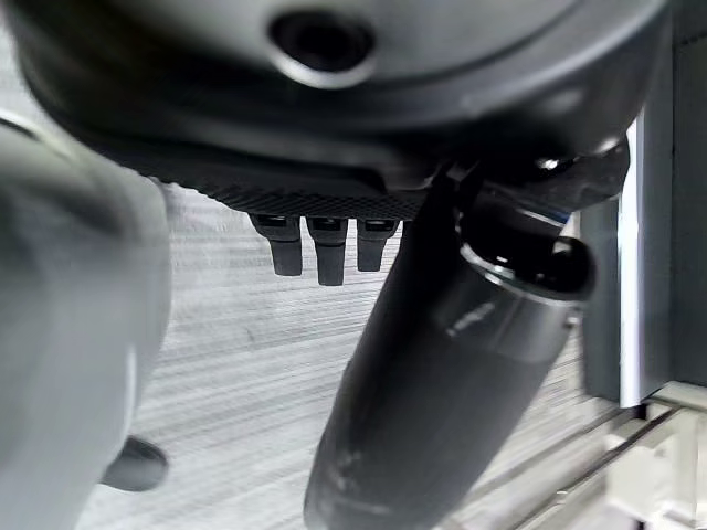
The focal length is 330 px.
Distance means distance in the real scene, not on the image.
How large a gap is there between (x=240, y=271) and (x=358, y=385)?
0.549 m

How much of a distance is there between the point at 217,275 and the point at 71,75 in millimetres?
552

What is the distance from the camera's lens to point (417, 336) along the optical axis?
0.219 feet

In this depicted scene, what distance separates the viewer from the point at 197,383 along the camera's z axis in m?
0.559

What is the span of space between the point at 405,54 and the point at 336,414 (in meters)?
0.079

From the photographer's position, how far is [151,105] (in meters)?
0.057

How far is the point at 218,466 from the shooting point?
58.6 centimetres

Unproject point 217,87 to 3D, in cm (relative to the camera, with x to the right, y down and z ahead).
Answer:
(-2.4, -3.0, 5.4)

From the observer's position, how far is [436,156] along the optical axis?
0.062 metres

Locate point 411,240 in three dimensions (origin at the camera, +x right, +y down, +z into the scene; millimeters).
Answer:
(9, -8, 71)

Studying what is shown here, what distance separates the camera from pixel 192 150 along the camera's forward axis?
0.210ft

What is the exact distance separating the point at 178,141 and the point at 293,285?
57.8 centimetres

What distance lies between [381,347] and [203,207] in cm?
55.9

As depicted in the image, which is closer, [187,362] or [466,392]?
[466,392]

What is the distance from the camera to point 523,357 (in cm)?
6.3

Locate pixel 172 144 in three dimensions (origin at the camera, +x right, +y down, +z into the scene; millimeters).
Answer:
(-36, -25, 62)

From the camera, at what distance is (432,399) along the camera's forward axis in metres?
0.069

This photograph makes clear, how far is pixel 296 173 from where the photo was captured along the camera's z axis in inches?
2.67

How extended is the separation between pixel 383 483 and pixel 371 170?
0.069 meters

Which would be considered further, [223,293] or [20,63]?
[223,293]

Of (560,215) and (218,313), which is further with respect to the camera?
(218,313)
